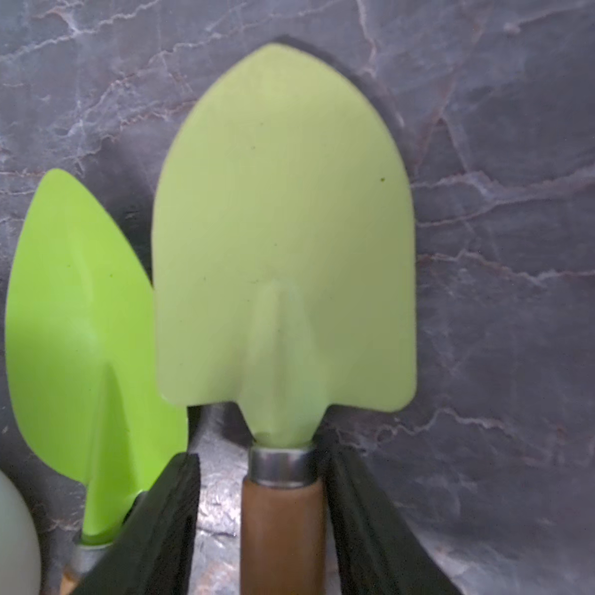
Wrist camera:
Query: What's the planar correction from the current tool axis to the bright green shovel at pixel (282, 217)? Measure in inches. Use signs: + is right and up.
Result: 0.2, 2.4
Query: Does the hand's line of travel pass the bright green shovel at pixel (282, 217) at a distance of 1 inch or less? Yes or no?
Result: no
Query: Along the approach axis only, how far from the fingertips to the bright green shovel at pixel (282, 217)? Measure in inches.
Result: 1.3
